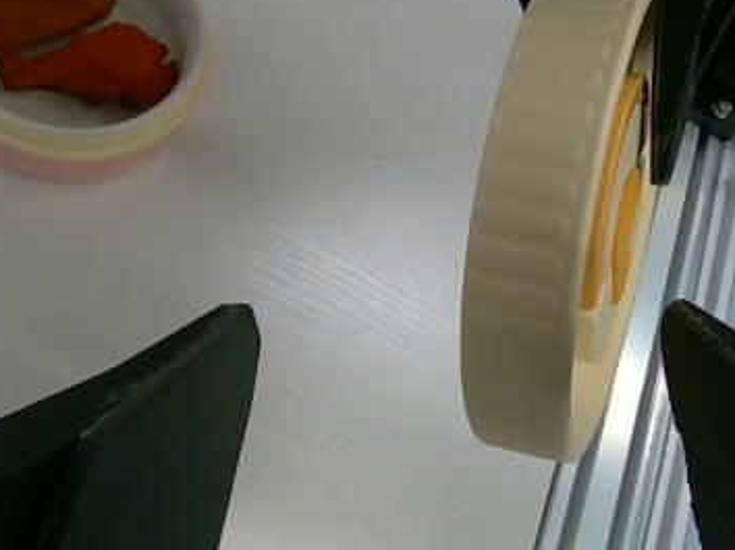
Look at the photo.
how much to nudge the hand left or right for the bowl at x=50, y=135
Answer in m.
Left 0.158 metres.
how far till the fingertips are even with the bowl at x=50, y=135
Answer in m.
0.146 metres.
